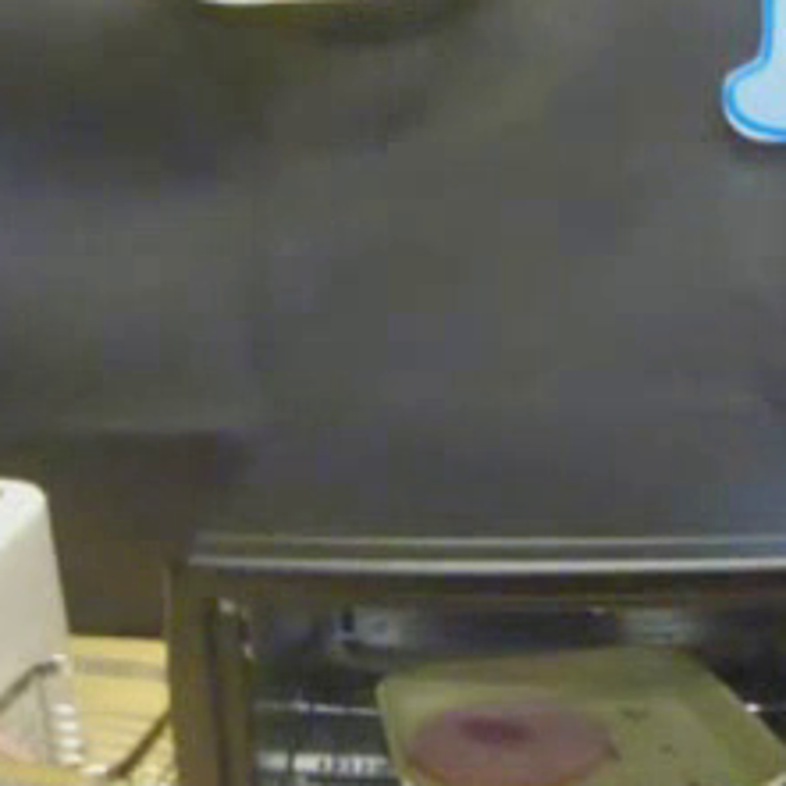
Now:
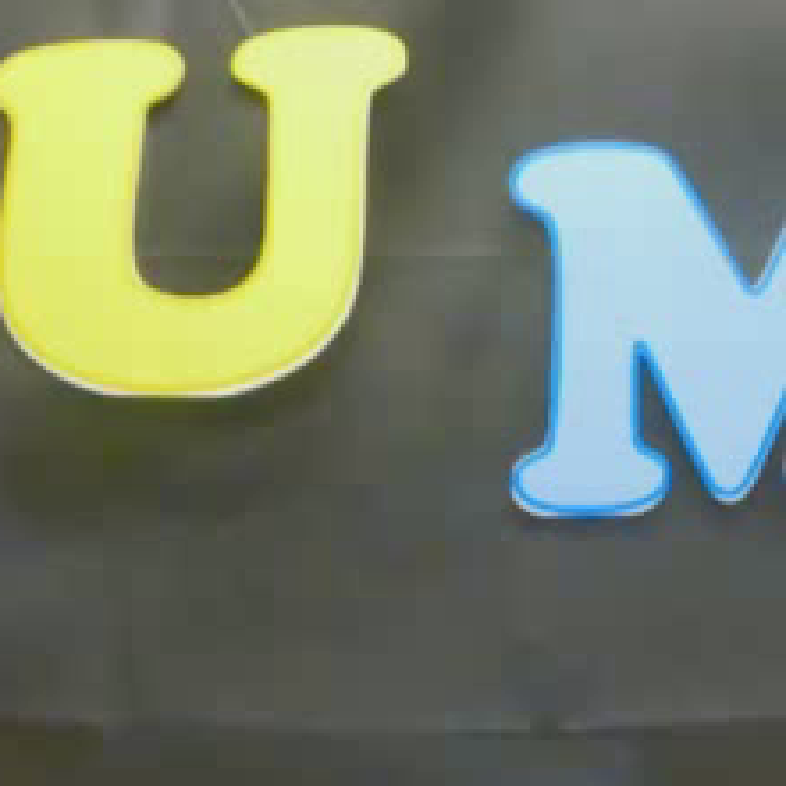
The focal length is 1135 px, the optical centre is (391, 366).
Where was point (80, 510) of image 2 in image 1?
[197, 163]
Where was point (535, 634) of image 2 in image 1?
[760, 287]
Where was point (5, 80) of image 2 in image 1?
out of view
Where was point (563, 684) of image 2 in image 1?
out of view
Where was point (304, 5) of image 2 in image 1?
out of view
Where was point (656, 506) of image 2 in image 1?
out of view
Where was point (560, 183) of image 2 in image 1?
out of view
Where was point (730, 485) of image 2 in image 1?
out of view
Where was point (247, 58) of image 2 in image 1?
out of view
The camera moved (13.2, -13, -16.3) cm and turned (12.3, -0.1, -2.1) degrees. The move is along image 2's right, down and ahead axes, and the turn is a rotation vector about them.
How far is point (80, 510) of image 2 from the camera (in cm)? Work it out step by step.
In image 1: (197, 163)
Lens distortion: too large to triangulate
Estimated depth ≈ 88.9 cm
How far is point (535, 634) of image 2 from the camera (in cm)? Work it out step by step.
In image 1: (760, 287)
Lens distortion: too large to triangulate
Estimated depth ≈ 85.8 cm
